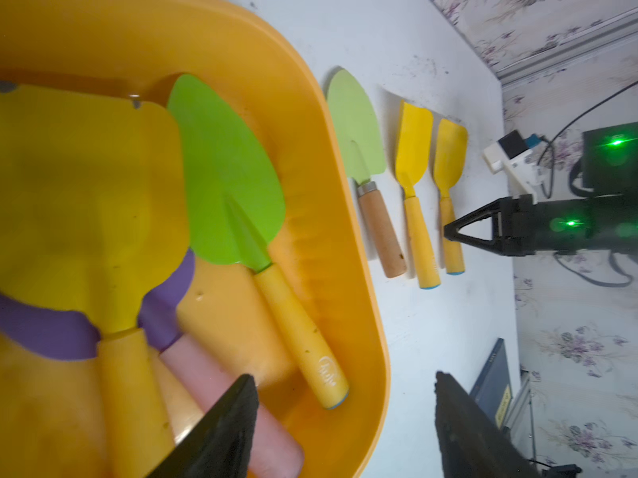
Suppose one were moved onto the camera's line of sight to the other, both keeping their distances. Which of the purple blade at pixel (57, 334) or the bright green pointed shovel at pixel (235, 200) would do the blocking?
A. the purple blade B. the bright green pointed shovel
A
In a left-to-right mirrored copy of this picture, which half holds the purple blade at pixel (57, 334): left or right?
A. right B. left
A
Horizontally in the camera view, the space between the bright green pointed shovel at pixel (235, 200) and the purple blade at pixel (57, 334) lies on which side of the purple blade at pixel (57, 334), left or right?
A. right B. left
A
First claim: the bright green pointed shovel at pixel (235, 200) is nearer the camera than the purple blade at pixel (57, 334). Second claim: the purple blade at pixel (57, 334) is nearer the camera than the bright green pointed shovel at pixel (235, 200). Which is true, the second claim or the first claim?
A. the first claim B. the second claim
B
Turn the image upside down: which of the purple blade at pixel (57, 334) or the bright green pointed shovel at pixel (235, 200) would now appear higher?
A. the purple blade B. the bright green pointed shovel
A
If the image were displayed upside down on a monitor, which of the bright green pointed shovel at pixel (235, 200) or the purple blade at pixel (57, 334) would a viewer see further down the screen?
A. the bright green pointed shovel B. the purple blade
A
